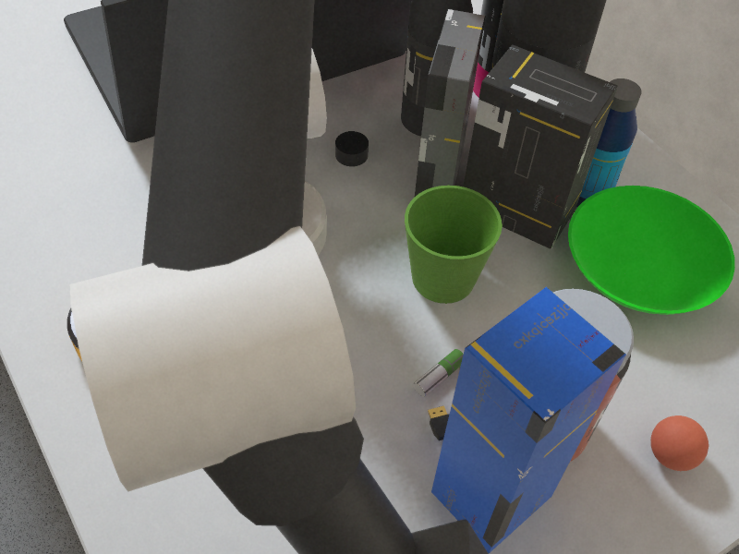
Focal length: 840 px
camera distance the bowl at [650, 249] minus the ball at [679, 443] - 16.2 centimeters.
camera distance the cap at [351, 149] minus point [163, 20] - 13.2 centimeters.
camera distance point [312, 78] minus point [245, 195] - 31.0 centimeters.
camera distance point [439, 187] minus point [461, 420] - 19.7 centimeters.
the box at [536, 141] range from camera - 71.4 centimeters.
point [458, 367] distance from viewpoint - 70.6 centimeters.
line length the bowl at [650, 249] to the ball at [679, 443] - 22.5 centimeters.
